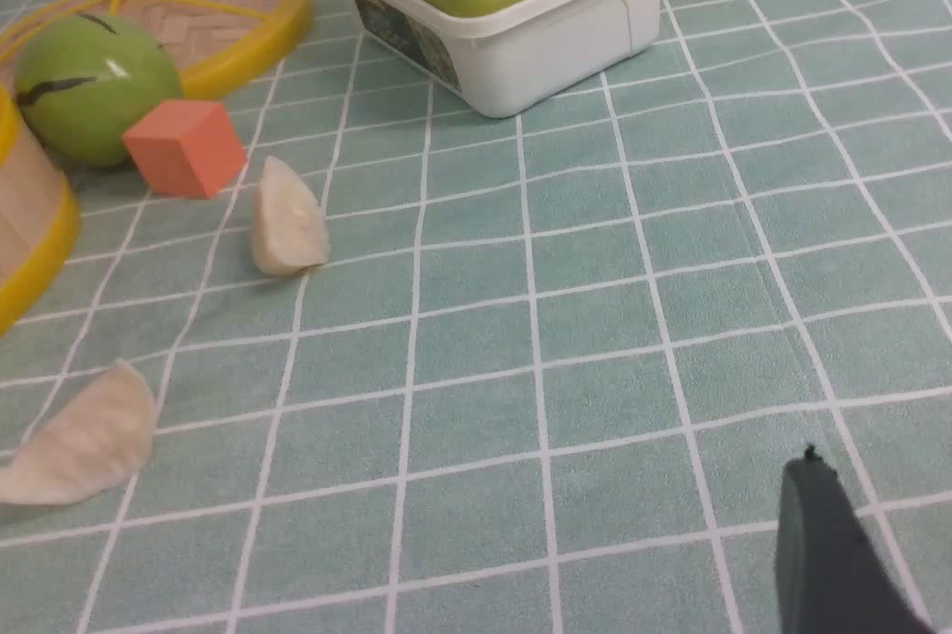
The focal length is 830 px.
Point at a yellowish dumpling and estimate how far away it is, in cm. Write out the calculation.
Location: (85, 453)
Edges: (51, 420), (112, 486)
Apparent size = sqrt((112 - 51)^2 + (486 - 420)^2) = 90 px
Physical size: about 3.1 cm
Distance from the camera = focal length * physical size / apparent size = 830 * 3.1 / 90 = 28.6 cm
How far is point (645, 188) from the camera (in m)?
0.38
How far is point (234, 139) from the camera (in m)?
0.44
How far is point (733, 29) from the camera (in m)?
0.48
